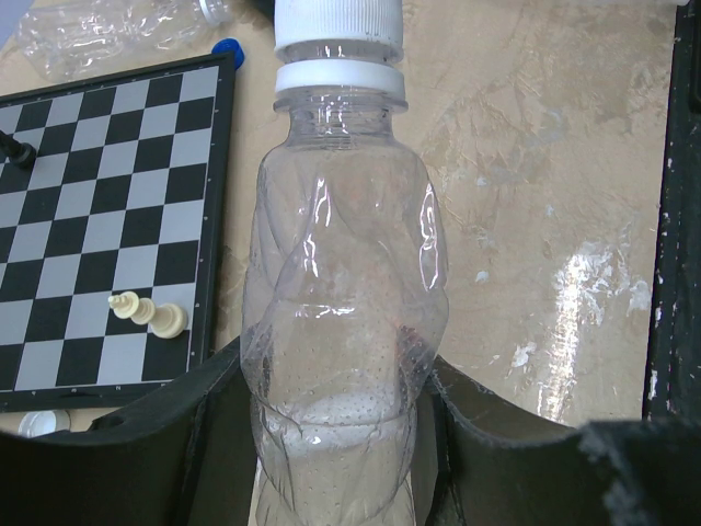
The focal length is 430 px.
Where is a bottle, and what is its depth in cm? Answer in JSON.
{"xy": [346, 301], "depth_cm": 8.7}
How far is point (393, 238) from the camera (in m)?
0.092
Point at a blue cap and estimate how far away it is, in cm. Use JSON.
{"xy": [230, 44], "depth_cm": 41.3}
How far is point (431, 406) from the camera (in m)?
0.083
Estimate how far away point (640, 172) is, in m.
0.304
